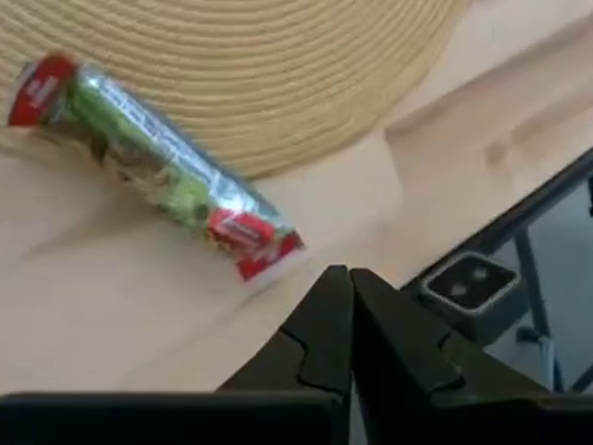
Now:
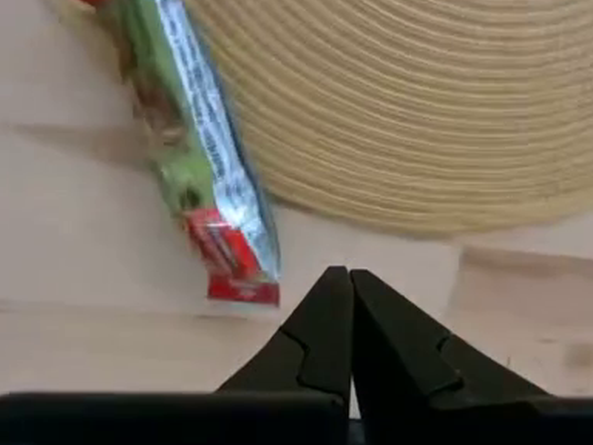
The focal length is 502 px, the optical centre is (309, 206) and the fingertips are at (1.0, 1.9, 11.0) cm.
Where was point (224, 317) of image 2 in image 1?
[260, 290]
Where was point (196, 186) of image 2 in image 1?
[200, 200]
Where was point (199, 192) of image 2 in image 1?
[204, 203]
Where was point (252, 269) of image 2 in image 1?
[270, 231]
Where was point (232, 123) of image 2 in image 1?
[191, 143]
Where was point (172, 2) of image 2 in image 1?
[106, 82]
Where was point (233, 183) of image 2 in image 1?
[219, 183]
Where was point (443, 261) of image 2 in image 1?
[377, 151]
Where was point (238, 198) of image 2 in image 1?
[228, 192]
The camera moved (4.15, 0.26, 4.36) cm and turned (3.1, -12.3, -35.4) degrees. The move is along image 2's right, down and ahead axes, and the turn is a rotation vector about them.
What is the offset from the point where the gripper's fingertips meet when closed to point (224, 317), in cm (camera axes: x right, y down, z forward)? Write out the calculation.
In image 1: (260, 290)
Lens distortion: small
Without the rotation = (260, 290) rotated by (-3.1, 12.3, 35.4) degrees = (313, 304)
Shift in x = 313 − 224 = 89 px
Pixels from centre = 313 − 309 = 4 px
Depth = (focal length × move right − pixels from centre × move ahead) ÷ shift = (502 × 4.15 − 4 × 4.36) ÷ 89 = (2083.3 − 17.44) ÷ 89 = 2065.86 ÷ 89 = 23.2 cm
Right of the camera = (x − centre x) × depth ÷ focal length = (224 − 309) × 23.2 ÷ 502 = -3.9 cm
Down from the camera = (y − centre y) × depth ÷ focal length = (317 − 206) × 23.2 ÷ 502 = 5.1 cm
From the fingertips = (right, down, depth) − fingertips = (-3.9, 5.1, 23.2) − (1.0, 1.9, 11.0) = (-4.9, 3.2, 12.2) cm
Between the fingers? no
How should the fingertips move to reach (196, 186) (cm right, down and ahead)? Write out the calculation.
In image 1: (200, 200)
Lens distortion: small
Without the rotation = (200, 200) rotated by (-3.1, 12.3, 35.4) degrees = (318, 197)
Shift in x = 318 − 196 = 122 px
Pixels from centre = 318 − 309 = 9 px
Depth = (focal length × move right − pixels from centre × move ahead) ÷ shift = (502 × 4.15 − 9 × 4.36) ÷ 122 = (2083.3 − 39.24) ÷ 122 = 2044.06 ÷ 122 = 16.8 cm
Right of the camera = (x − centre x) × depth ÷ focal length = (196 − 309) × 16.8 ÷ 502 = -3.8 cm
Down from the camera = (y − centre y) × depth ÷ focal length = (186 − 206) × 16.8 ÷ 502 = -0.7 cm
From the fingertips = (right, down, depth) − fingertips = (-3.8, -0.7, 16.8) − (1.0, 1.9, 11.0) = (-4.8, -2.6, 5.8) cm
Between the fingers? no
